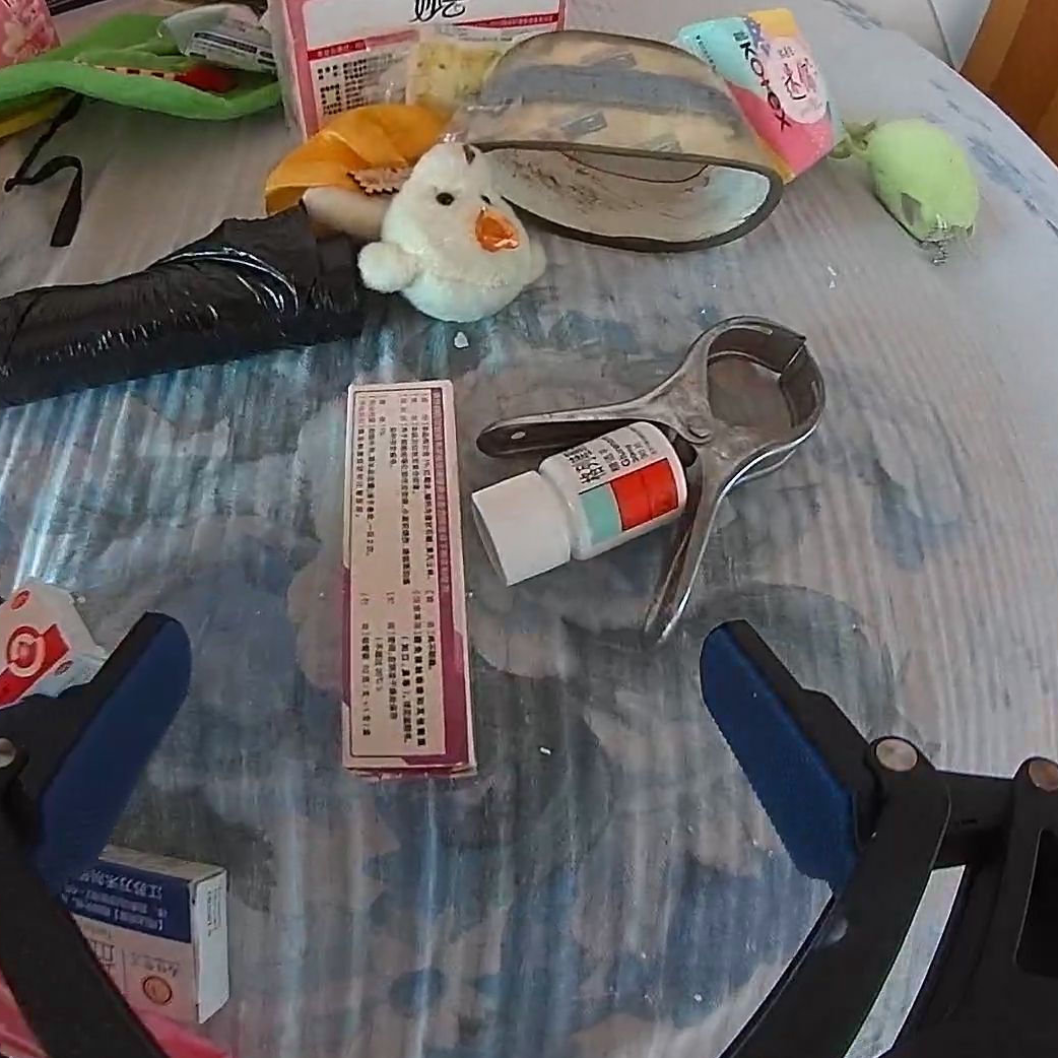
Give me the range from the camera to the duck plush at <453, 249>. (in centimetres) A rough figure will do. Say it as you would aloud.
seventeen centimetres
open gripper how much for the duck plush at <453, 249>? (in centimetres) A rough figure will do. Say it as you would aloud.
five centimetres
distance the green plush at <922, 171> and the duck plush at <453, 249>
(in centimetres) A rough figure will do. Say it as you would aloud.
twenty-four centimetres
